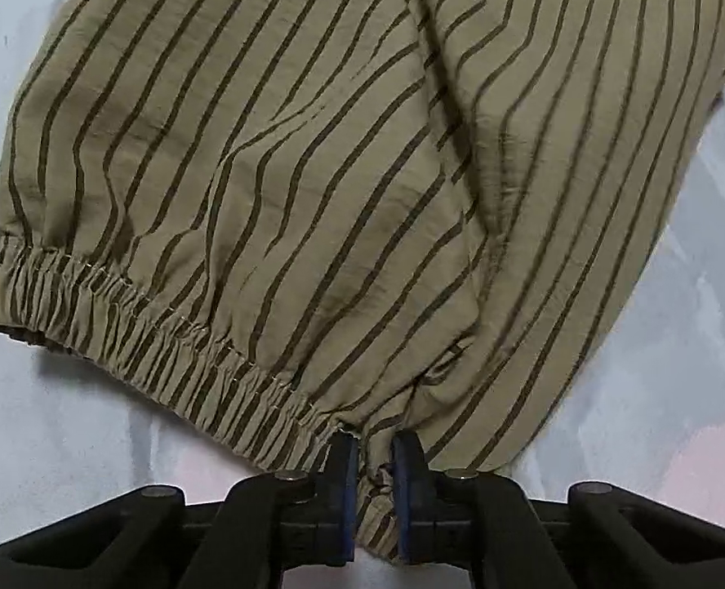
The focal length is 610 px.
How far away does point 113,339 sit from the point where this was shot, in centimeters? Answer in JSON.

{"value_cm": 17.2}

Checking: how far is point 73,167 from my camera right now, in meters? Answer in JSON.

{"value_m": 0.175}

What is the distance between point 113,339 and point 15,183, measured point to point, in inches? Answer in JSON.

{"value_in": 2.4}

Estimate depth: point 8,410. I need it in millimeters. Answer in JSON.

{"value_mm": 201}

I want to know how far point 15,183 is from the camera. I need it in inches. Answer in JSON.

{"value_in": 6.7}

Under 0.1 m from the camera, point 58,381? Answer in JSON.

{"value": false}

